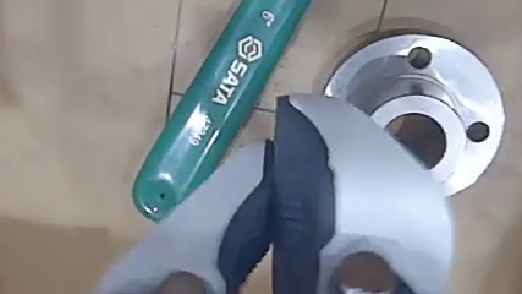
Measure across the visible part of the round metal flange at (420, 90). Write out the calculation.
Actual size ≈ 5.5 cm
Opposite edges: (362, 43), (497, 152)
Apparent size = √((497 - 362)² + (152 - 43)²) = 174 px
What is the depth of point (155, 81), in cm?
19.5
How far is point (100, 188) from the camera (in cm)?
21.5
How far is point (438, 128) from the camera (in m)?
0.17
